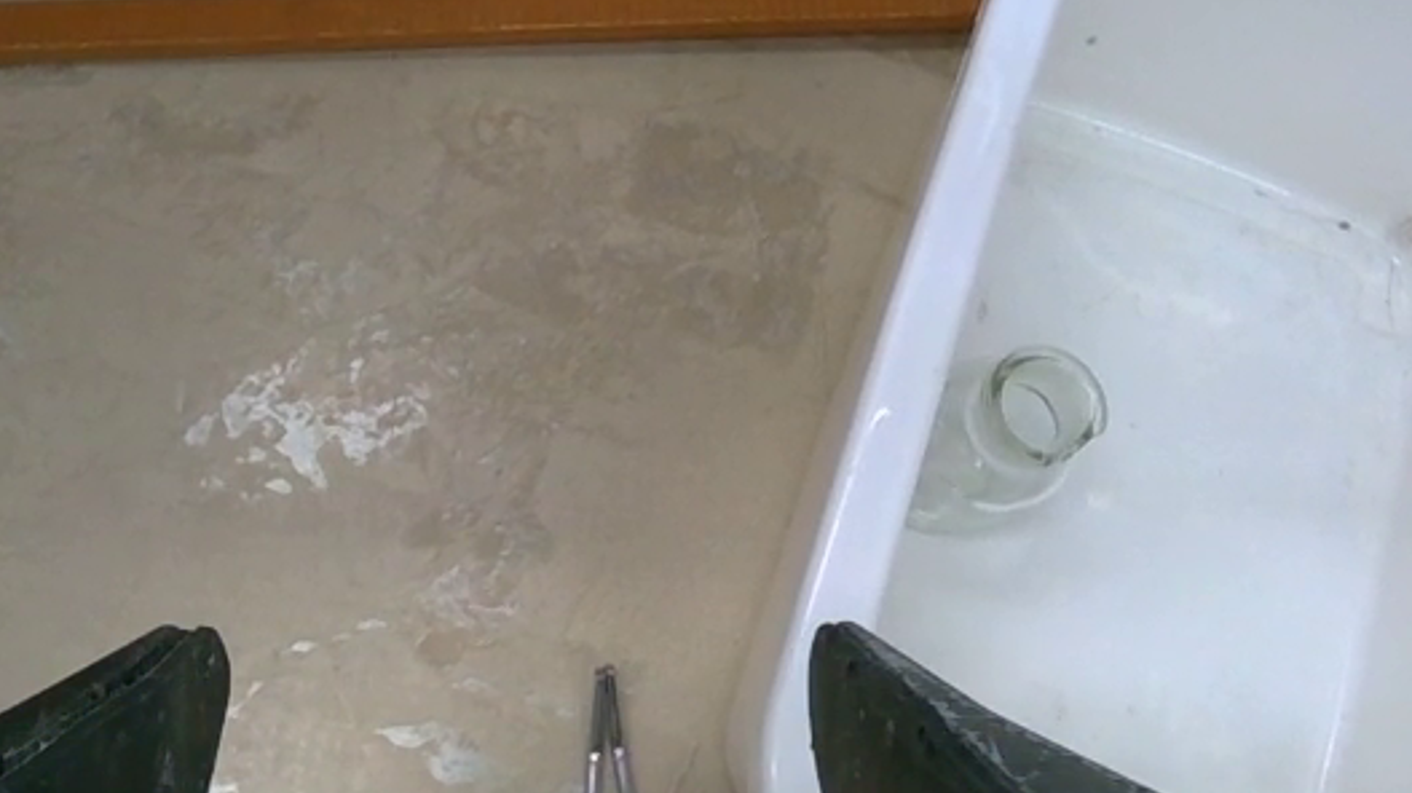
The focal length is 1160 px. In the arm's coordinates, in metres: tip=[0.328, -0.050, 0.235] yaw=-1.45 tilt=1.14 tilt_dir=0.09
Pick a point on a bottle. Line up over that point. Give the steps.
Bottle: at (1024, 403)
Going straight down, the gripper lands at: (505, 741)
Offset right in the picture ≈ 0.137 m
Offset up in the picture ≈ 0.083 m
Picture right, in the arm's axes = (cos(yaw), sin(yaw)) = (cos(-1.45), sin(-1.45)) = (0.121, -0.993)
Picture up, in the arm's axes = (-sin(yaw), cos(yaw)) = (0.993, 0.121)
Move = offset right × picture right + offset up × picture up = 0.137 × (0.121, -0.993) + 0.083 × (0.993, 0.121) = (0.099, -0.126) m
New position = tip + move = (0.328, -0.050) + (0.099, -0.126) = (0.427, -0.176) m
Distance to move = √(0.099² + (-0.126)²) = 0.160 m
Already lined up (within 0.02 m)? 0.160 ≥ 0.02, so no
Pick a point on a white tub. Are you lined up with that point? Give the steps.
White tub: at (1308, 188)
Going straight down, the gripper lands at: (505, 741)
Offset right in the picture ≈ 0.290 m
Offset up in the picture ≈ 0.195 m
Picture right, in the arm's axes = (cos(yaw), sin(yaw)) = (cos(-1.45), sin(-1.45)) = (0.121, -0.993)
Picture up, in the arm's axes = (-sin(yaw), cos(yaw)) = (0.993, 0.121)
Move = offset right × picture right + offset up × picture up = 0.290 × (0.121, -0.993) + 0.195 × (0.993, 0.121) = (0.229, -0.264) m
New position = tip + move = (0.328, -0.050) + (0.229, -0.264) = (0.557, -0.314) m
Distance to move = √(0.229² + (-0.264)²) = 0.349 m
Lined up (within 0.02 m)? 0.349 ≥ 0.02, so no
